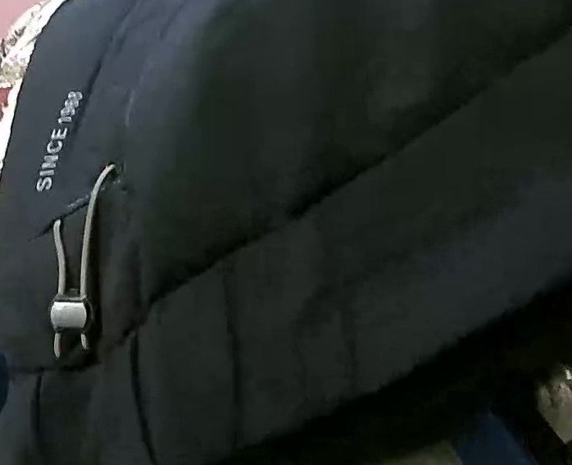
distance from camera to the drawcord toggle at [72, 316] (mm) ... 120
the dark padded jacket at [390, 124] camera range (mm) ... 92
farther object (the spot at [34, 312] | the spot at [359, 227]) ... spot at [34, 312]
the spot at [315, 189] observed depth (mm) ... 98
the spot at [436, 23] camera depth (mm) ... 88
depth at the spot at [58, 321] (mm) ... 120
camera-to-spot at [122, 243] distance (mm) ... 126
